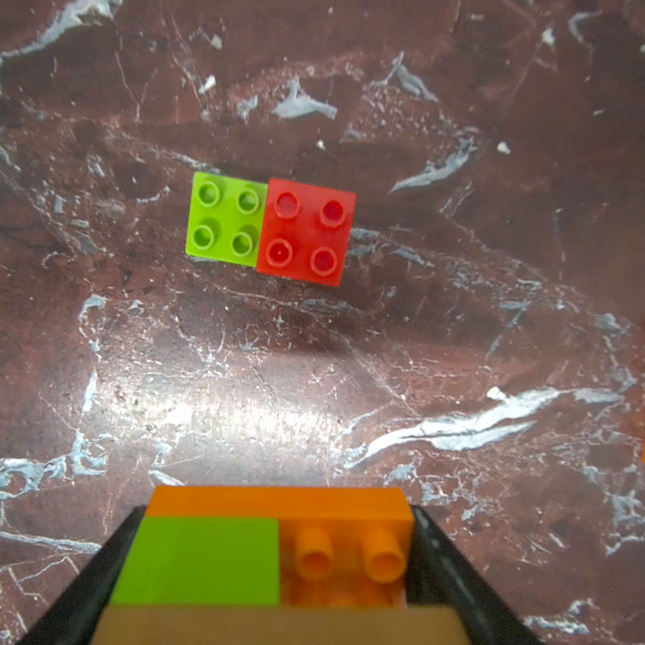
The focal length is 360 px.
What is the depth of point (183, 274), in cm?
16.5
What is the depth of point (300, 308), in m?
0.17
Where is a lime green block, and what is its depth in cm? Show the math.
Pixel: (195, 560)
Edges: (126, 560), (279, 561)
Span in pixels = √((279 − 126)² + (561 − 560)²) = 153 px
Real span ≈ 3.1 cm
Distance from the camera = focal length × real span ÷ span in pixels = 360 × 3.1 ÷ 153 = 7.3 cm
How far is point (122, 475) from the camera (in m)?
0.18
